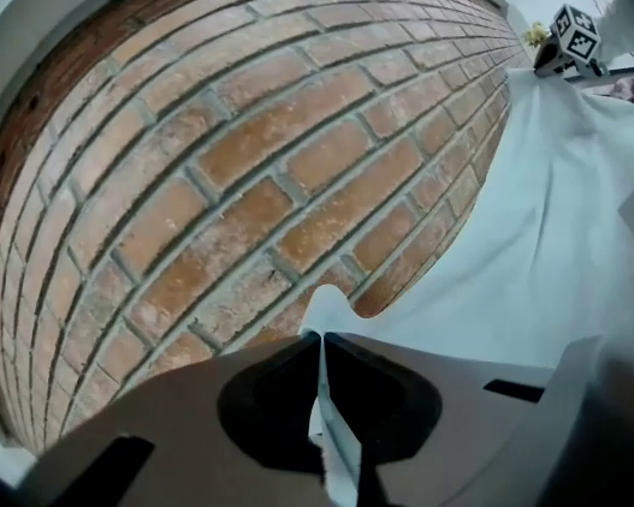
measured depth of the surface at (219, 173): 151 mm
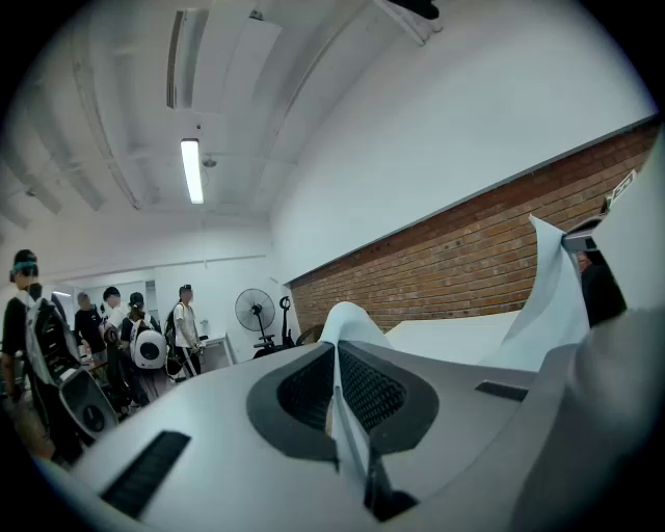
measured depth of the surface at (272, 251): 3286 mm
